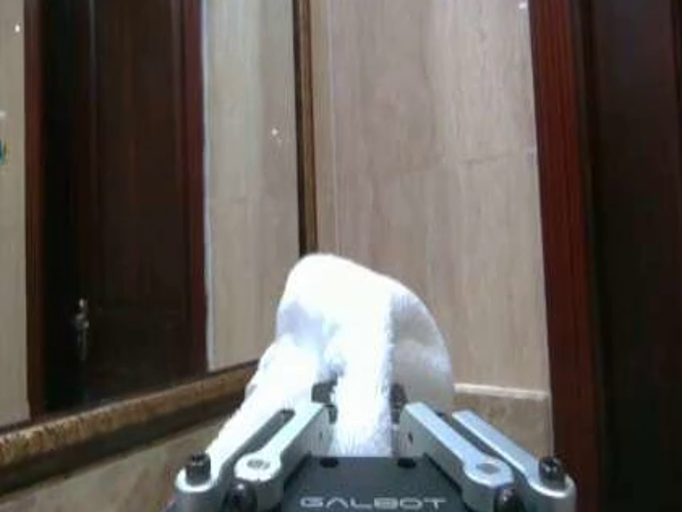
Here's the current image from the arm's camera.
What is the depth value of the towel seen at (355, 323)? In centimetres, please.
Around 21.4 centimetres.

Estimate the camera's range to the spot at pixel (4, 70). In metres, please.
Around 1.682 metres.

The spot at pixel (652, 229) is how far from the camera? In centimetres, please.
Around 85.2 centimetres.

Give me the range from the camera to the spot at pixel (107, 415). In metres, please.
Around 0.579 metres.

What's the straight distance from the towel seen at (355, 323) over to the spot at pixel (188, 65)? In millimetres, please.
Around 1164 millimetres.

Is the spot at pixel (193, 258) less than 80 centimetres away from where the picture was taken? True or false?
False.

